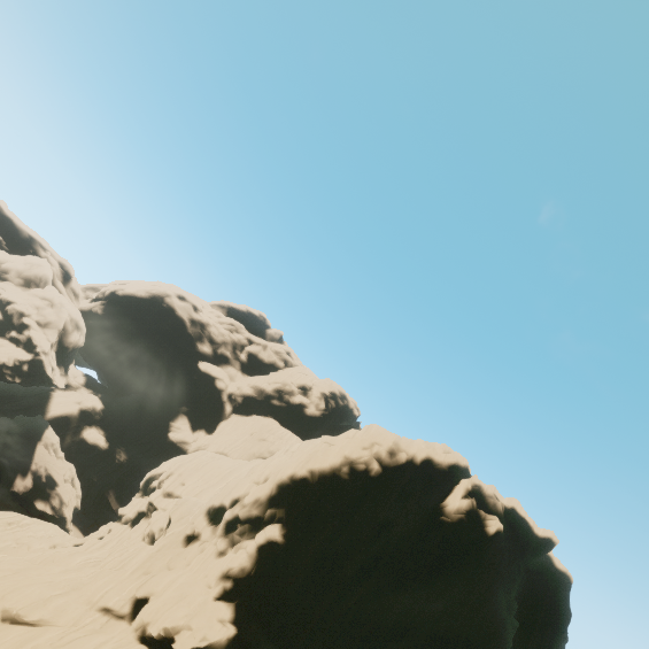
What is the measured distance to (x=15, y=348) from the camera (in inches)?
2377

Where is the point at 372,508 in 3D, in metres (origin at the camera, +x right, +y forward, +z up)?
(3.58, 27.34, -13.64)

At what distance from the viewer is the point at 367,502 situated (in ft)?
88.6

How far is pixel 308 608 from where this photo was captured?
24.9 metres

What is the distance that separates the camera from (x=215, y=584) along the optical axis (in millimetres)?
24499

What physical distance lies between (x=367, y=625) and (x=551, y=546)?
1800 cm

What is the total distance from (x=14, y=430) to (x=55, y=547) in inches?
1141

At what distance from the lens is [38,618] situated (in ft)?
70.3

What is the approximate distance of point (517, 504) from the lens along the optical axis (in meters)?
30.5

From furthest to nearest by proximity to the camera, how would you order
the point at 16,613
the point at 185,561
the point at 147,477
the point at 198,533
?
the point at 147,477 > the point at 198,533 > the point at 185,561 > the point at 16,613

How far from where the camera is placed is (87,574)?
29709 millimetres

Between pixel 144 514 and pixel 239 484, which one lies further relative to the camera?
pixel 144 514

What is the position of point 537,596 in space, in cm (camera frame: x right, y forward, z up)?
(1909, 3332, -2450)

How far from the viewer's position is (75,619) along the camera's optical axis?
22152 mm

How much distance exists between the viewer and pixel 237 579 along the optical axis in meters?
24.3

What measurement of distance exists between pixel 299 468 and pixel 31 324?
63.6m

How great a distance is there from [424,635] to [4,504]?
5911cm

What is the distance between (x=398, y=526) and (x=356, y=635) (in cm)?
752

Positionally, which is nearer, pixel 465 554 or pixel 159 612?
pixel 159 612

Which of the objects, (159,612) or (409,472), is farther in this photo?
(409,472)

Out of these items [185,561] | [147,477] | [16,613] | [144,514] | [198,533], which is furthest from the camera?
[147,477]

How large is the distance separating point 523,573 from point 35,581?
36692 millimetres

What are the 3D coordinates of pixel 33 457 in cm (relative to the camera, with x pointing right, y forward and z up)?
(-4569, 5802, -2107)
